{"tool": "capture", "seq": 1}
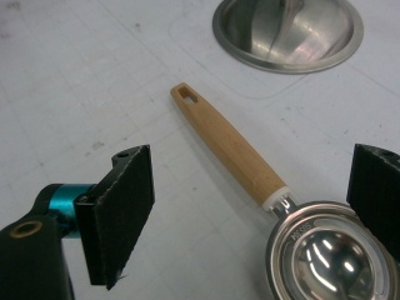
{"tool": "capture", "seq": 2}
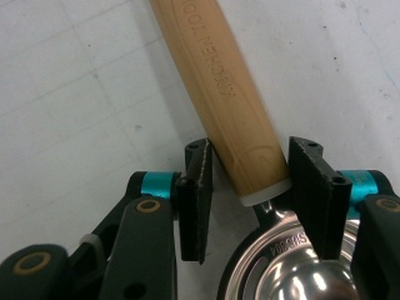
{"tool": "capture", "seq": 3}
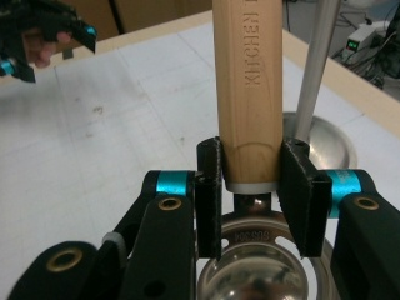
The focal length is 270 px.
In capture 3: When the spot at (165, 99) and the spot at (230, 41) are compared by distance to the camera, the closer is the spot at (230, 41).
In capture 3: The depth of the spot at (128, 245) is 68 mm.
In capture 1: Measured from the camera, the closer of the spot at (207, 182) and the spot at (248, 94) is the spot at (207, 182).
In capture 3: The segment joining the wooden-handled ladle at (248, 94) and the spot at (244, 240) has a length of 50 mm.
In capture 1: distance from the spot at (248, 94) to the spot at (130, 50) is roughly 123 mm
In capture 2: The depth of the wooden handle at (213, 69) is 96 mm.
